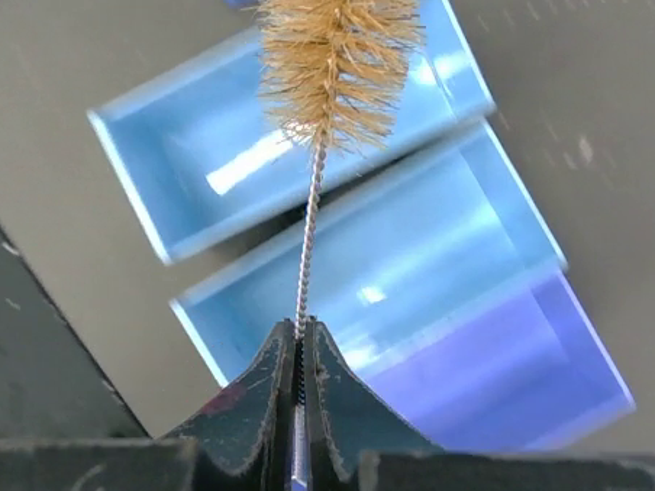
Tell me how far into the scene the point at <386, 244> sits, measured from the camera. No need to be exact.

329 mm

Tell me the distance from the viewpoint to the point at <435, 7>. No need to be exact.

264 mm

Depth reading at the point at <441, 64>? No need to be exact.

297 mm

